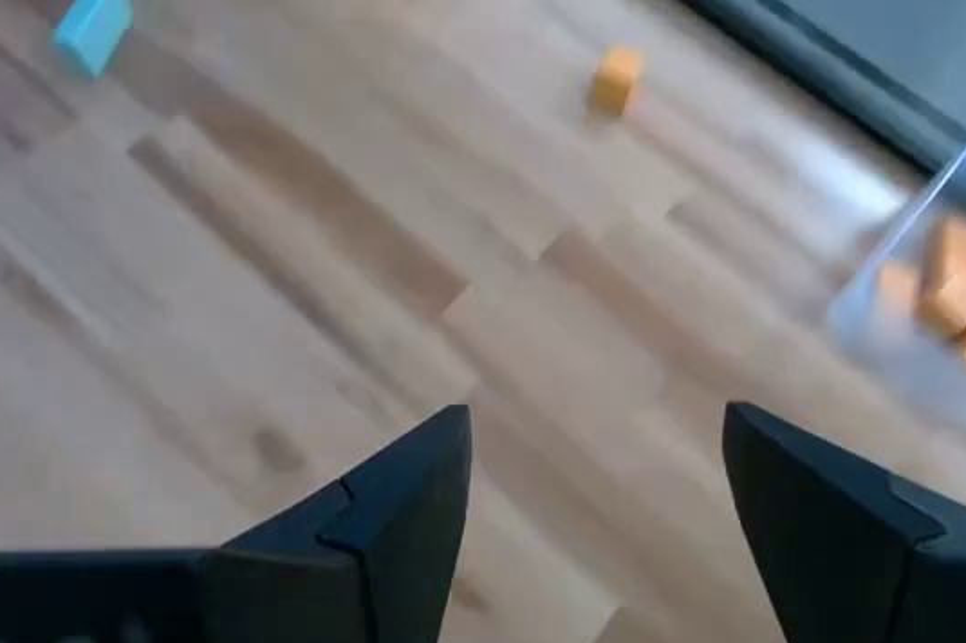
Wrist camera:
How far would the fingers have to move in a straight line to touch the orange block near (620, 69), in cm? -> approximately 38.7 cm
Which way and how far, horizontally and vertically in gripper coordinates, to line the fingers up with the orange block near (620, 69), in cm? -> 4.2 cm right, 8.3 cm up
